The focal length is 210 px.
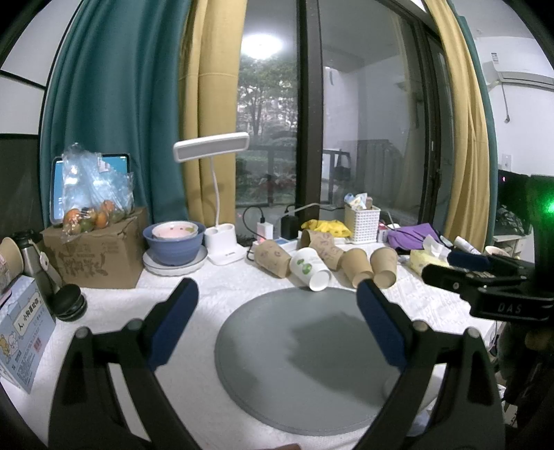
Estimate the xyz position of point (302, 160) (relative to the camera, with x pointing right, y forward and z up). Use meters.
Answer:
(0.093, 0.715, 0.222)

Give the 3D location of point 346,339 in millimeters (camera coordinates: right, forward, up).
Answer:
(111, 283, -181)

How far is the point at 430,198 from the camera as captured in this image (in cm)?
100.9

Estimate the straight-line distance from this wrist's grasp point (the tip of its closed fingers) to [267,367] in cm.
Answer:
19.0

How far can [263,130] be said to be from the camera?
681 mm

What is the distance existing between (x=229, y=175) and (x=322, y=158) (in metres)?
0.337

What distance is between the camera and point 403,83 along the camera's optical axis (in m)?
0.815

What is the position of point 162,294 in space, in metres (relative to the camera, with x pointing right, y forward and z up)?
(-0.232, 0.374, -0.145)

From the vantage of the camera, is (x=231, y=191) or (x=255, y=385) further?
(x=231, y=191)

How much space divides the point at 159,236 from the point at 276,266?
302 millimetres

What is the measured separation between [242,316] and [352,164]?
73.3 centimetres

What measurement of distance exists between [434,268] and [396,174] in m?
1.005

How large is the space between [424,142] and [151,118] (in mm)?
1365

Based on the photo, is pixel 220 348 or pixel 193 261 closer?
pixel 220 348

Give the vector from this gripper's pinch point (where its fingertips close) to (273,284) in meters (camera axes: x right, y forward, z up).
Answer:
(-0.005, 0.319, -0.098)

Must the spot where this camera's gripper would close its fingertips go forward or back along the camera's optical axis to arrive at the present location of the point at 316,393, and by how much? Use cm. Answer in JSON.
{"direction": "forward", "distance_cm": 6.4}

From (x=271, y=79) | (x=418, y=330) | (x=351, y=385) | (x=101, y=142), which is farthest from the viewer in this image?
(x=271, y=79)

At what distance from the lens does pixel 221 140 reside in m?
0.378

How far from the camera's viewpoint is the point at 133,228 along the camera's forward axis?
1.323 ft

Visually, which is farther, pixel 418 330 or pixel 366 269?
pixel 366 269

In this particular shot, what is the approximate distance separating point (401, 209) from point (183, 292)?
1.229 meters

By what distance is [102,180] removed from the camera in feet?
1.257

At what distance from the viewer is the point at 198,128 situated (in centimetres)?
47.3

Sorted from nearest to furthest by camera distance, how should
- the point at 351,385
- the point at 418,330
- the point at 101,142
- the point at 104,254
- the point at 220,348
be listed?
1. the point at 418,330
2. the point at 351,385
3. the point at 220,348
4. the point at 104,254
5. the point at 101,142

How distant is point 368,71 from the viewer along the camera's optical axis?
71.4 cm

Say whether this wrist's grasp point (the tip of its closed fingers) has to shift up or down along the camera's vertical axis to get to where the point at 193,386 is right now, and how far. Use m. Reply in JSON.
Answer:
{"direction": "down", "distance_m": 0.169}

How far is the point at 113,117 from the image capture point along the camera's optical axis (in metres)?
0.399
